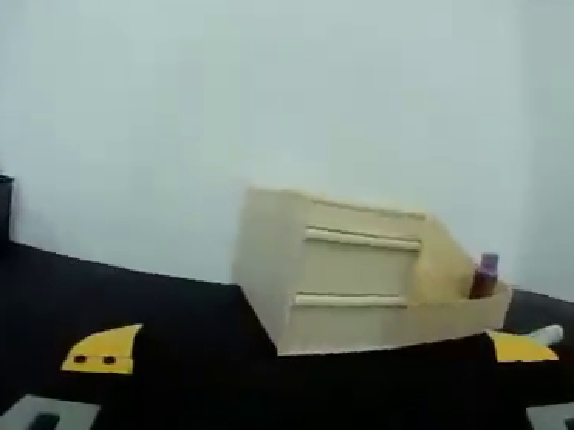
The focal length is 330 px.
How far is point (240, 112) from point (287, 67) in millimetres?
101

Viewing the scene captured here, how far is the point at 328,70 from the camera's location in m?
0.480

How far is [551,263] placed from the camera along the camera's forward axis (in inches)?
23.63

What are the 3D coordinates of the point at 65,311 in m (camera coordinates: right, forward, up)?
(-0.207, 0.246, -0.094)

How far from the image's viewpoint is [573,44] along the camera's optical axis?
0.511 m

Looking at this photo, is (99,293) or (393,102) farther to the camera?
(393,102)

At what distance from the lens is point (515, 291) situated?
2.131 feet

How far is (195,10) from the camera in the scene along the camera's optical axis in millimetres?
404

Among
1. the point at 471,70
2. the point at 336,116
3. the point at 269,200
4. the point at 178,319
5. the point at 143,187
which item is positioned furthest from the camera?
the point at 471,70

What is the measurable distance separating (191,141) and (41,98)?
0.247 meters

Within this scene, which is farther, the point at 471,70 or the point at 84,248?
the point at 471,70

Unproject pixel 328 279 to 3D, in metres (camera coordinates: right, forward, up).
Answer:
(0.037, 0.288, -0.058)

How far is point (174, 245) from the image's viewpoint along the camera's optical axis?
17.55 inches

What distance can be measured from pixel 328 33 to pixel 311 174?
235 millimetres

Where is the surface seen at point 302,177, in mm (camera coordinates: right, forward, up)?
(23, 490, 57)

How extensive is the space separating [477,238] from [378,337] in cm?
46.0

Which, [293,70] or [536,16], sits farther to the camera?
[536,16]

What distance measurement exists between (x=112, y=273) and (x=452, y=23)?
30.46 inches

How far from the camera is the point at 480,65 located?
0.581 m

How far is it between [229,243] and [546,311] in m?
0.609

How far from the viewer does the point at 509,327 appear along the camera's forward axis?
15.73 inches

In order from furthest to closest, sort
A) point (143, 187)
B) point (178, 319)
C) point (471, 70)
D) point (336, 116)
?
point (471, 70), point (336, 116), point (143, 187), point (178, 319)

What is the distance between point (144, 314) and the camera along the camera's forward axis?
0.299 m
